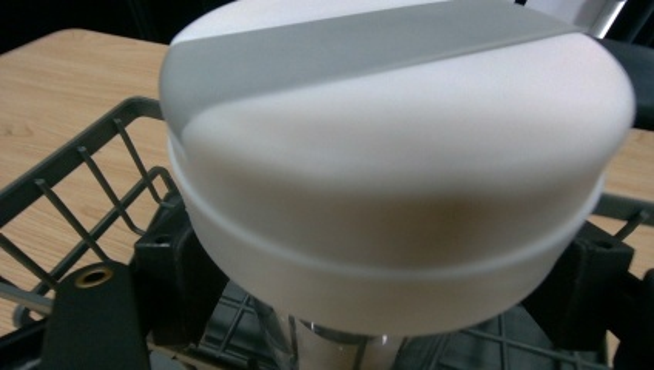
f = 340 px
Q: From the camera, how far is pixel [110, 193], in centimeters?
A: about 14.9 cm
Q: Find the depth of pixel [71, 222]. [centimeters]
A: about 13.4 cm
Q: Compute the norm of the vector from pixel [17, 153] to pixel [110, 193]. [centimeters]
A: about 20.4 cm
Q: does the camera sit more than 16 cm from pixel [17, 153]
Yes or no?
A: yes
